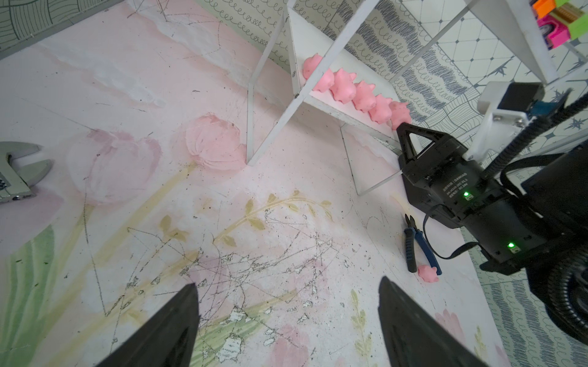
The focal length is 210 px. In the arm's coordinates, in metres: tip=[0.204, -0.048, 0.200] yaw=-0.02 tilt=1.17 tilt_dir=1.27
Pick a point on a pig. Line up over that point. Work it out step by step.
Pig: pixel (364, 101)
Going straight down, the gripper lands at: (196, 319)
Offset right in the picture: about 0.129 m
Offset up in the picture: about 0.239 m
Picture right, in the arm's axes = (cos(yaw), sin(yaw)) = (cos(-0.02), sin(-0.02)) = (1.000, -0.020)
Picture up, in the arm's axes = (-sin(yaw), cos(yaw)) = (0.020, 1.000)
Move = offset right * picture right + offset up * picture up = 0.129 * (1.000, -0.020) + 0.239 * (0.020, 1.000) = (0.134, 0.236) m
New position = tip + move = (0.204, -0.048) + (0.134, 0.236) = (0.338, 0.188) m
Distance to move = sqrt(0.134^2 + 0.236^2) = 0.271 m
Lined up before the move (within 0.02 m)? 0.271 >= 0.02, so no
